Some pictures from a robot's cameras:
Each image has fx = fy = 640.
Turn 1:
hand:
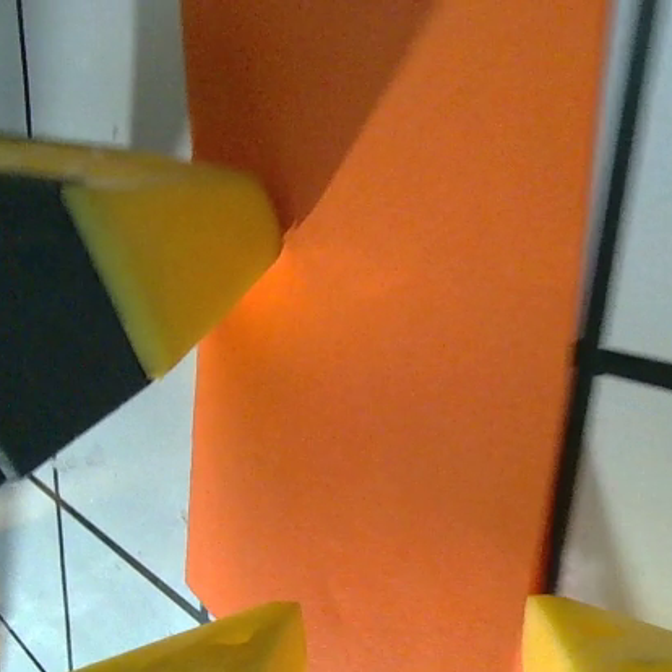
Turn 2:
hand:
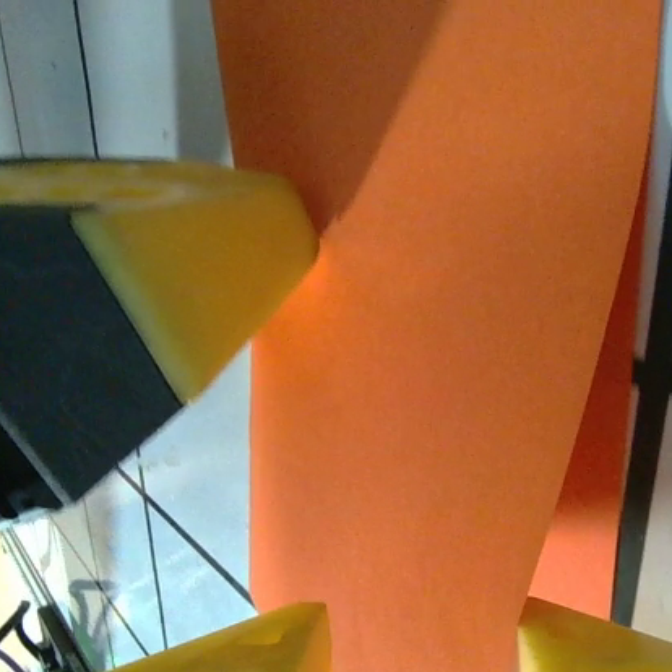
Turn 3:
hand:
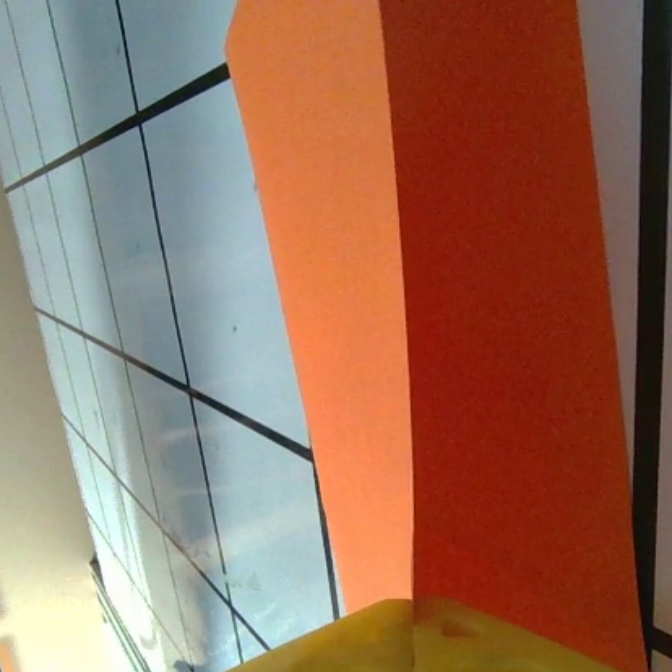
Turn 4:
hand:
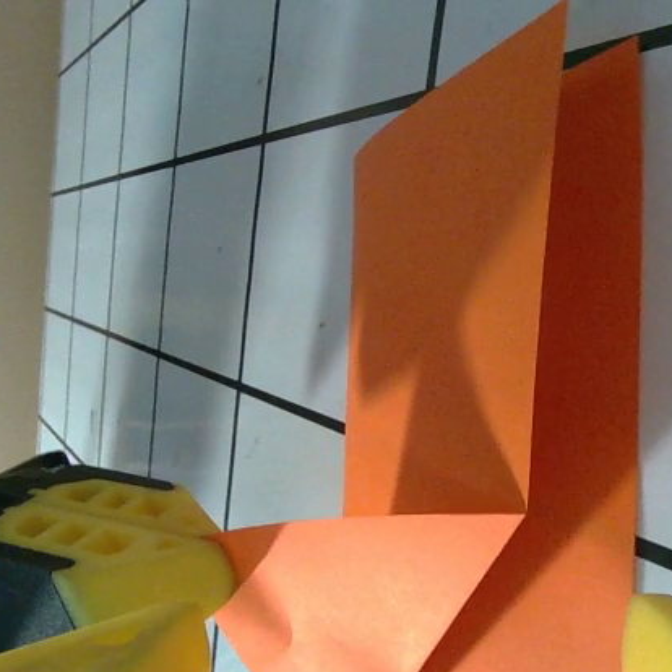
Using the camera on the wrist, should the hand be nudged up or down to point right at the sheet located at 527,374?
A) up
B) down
A
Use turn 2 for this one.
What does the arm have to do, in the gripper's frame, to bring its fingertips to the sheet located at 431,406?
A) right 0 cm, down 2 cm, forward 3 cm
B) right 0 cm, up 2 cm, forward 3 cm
B
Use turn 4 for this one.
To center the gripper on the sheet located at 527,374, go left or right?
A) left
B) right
B
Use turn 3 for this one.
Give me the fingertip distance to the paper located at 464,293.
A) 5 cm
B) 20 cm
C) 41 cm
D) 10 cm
A
